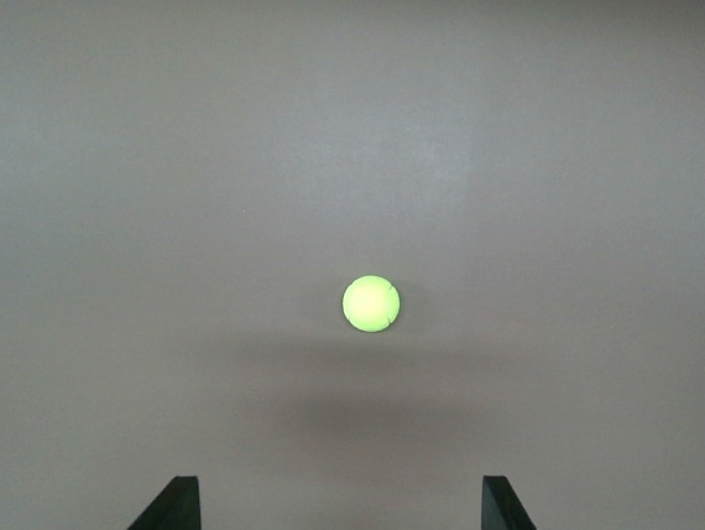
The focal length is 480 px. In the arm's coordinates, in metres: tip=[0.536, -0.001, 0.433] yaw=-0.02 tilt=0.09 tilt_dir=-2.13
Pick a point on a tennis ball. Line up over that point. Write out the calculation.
Tennis ball: pixel (370, 297)
Where the gripper would land: (379, 301)
Gap right in the image ~ -0.010 m
Gap up in the image ~ 0.004 m
Image right, in the arm's axes = (cos(yaw), sin(yaw)) = (cos(-0.02), sin(-0.02)) = (1.000, -0.020)
Image up, in the arm's axes = (-sin(yaw), cos(yaw)) = (0.020, 1.000)
Move = gap right * image right + gap up * image up = -0.010 * (1.000, -0.020) + 0.004 * (0.020, 1.000) = (-0.010, 0.004) m
New position = tip + move = (0.536, -0.001) + (-0.010, 0.004) = (0.526, 0.003) m
Distance to move = sqrt((-0.010)**2 + 0.004**2) = 0.011 m
Lined up before moving (within 0.02 m)? 0.011 < 0.02, so yes
